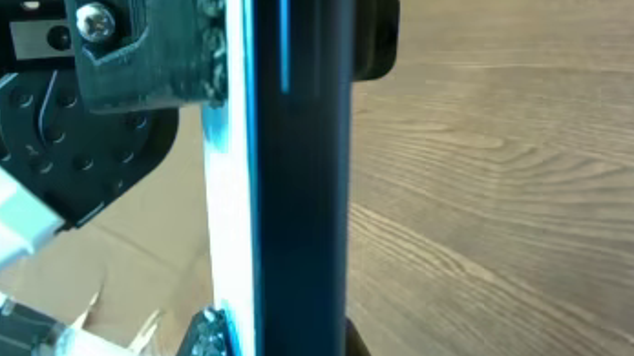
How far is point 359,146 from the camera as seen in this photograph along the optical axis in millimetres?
786

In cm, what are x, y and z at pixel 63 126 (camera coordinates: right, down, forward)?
(-8.5, -1.7, 19.6)

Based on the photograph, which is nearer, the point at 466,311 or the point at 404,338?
the point at 466,311

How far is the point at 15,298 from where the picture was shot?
0.886 meters

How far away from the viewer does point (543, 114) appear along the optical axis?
0.573 metres

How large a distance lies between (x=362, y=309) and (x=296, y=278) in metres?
0.587

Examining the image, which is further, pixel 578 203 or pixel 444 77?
pixel 444 77

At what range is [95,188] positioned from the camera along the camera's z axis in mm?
213

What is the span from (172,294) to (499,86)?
2.052 ft

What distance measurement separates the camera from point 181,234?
990 millimetres

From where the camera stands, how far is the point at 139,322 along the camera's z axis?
3.202 feet

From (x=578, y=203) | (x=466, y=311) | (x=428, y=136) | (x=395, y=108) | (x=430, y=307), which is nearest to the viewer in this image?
(x=578, y=203)

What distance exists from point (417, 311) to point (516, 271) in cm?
10.8

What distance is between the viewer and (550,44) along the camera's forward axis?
612mm

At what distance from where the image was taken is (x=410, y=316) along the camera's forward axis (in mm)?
578

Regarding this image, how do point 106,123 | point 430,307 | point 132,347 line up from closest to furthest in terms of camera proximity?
point 106,123 → point 430,307 → point 132,347

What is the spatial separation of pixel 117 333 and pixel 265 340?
0.982 m

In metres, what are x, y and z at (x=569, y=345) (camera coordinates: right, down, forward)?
(0.185, 0.123, 0.449)

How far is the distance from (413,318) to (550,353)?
0.144 metres

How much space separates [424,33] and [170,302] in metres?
0.582

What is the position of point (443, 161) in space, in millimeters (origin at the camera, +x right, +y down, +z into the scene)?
(137, -19, 649)

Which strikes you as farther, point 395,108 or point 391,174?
point 395,108

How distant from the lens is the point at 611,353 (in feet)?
1.388
